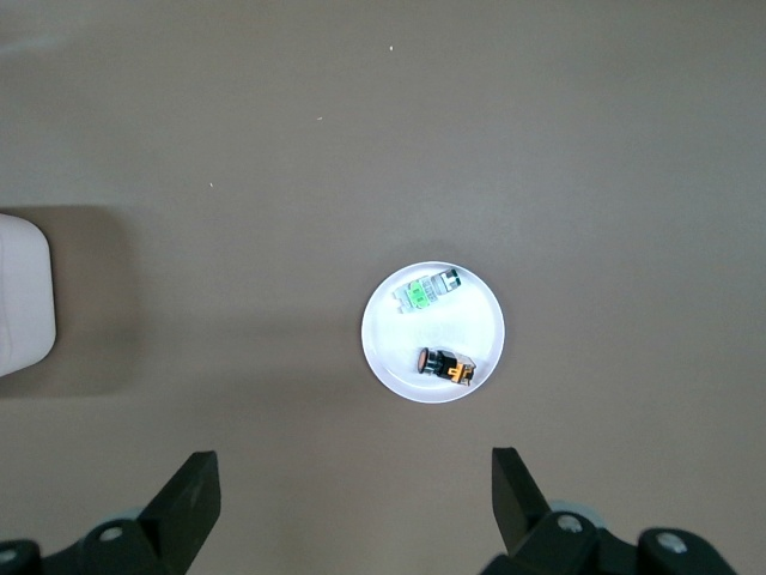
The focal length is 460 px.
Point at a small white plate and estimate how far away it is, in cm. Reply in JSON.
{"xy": [463, 324], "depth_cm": 61.2}
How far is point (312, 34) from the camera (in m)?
0.595
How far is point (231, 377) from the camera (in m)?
0.624
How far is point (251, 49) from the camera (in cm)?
59.7
